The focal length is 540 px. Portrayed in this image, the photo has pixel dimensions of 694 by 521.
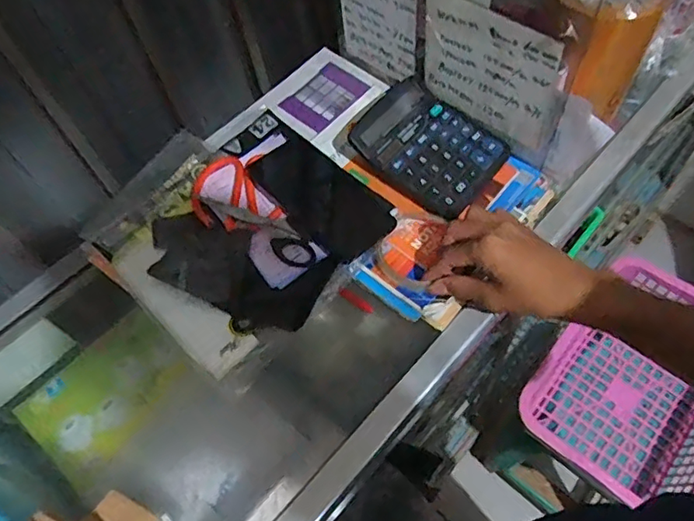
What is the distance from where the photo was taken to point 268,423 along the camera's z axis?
599mm

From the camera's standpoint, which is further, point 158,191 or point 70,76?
point 70,76

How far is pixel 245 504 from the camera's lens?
569 mm

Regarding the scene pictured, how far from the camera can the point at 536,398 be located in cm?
103.2

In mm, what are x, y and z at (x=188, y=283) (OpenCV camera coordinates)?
(-153, 22, 540)

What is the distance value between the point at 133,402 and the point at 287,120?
367 millimetres

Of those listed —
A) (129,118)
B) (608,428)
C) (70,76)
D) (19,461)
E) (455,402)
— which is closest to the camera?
(19,461)

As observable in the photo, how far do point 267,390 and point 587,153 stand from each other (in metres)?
0.444

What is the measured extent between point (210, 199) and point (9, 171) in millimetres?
378

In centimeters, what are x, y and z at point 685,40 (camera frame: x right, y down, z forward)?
(39.3, -25.7, 60.7)

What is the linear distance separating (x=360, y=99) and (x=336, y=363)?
325mm

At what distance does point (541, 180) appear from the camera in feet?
1.892

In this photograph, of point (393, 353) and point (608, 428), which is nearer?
point (393, 353)

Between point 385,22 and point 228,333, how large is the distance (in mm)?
369

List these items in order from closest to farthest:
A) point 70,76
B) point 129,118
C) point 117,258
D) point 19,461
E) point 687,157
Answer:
point 117,258 → point 19,461 → point 70,76 → point 129,118 → point 687,157

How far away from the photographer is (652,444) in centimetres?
98.2

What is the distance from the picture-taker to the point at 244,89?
2.985ft

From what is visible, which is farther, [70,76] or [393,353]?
[70,76]

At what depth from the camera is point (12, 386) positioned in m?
0.640

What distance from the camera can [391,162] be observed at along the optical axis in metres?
0.574

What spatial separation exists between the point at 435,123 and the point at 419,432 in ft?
2.740

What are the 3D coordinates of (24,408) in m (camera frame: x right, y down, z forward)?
(-0.374, 0.173, 0.663)

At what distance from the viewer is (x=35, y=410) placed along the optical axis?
2.163 feet
